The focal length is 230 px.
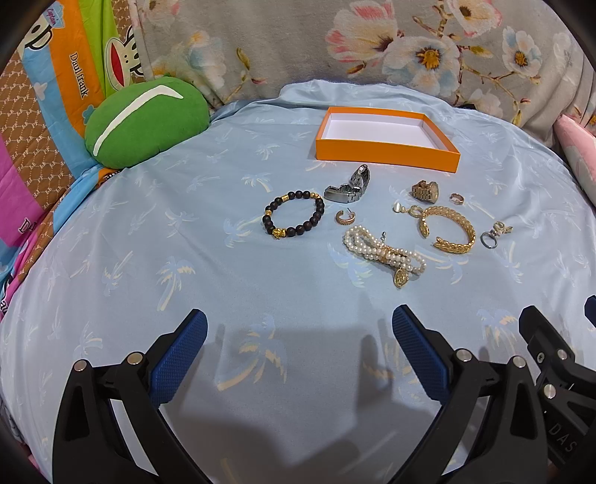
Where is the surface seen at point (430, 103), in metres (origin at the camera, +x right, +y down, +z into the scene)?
(0.316, -0.331, 0.409)

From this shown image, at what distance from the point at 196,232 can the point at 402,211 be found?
0.207m

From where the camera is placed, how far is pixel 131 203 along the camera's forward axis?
0.284 meters

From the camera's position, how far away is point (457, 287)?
142 millimetres

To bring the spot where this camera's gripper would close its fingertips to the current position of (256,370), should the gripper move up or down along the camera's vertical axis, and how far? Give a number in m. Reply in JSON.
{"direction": "down", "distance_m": 0.042}

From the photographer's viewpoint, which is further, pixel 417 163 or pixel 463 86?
pixel 463 86

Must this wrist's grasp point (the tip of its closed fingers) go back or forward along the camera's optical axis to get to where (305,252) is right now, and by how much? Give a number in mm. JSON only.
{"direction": "forward", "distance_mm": 54}

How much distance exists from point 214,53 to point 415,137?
540 mm

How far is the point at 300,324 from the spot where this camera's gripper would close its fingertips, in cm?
2.1

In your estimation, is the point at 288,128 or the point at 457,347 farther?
the point at 288,128

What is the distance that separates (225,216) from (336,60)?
50.2cm

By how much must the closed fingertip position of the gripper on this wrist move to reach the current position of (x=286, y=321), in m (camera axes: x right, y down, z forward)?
(-0.007, 0.017, 0.013)

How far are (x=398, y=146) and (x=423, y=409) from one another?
28.8cm

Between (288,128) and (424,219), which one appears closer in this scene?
(424,219)

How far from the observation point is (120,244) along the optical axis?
0.218 m

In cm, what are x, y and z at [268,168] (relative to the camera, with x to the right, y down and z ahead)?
(-4.0, -9.9, 29.9)

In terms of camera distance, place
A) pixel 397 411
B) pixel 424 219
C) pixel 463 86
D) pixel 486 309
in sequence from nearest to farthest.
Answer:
1. pixel 397 411
2. pixel 486 309
3. pixel 424 219
4. pixel 463 86

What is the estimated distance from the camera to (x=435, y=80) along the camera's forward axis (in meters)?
0.408

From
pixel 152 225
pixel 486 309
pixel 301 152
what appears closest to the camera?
pixel 486 309

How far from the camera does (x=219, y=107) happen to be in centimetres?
57.0

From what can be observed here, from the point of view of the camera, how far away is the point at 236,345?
0.434 feet

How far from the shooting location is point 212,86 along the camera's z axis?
0.510 metres

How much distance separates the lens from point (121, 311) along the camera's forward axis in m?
0.152

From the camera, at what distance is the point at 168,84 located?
453mm

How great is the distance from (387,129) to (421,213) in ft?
0.900

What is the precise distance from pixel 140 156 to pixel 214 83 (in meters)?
0.291

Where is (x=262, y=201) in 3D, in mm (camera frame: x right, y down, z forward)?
(-39, -43, 243)
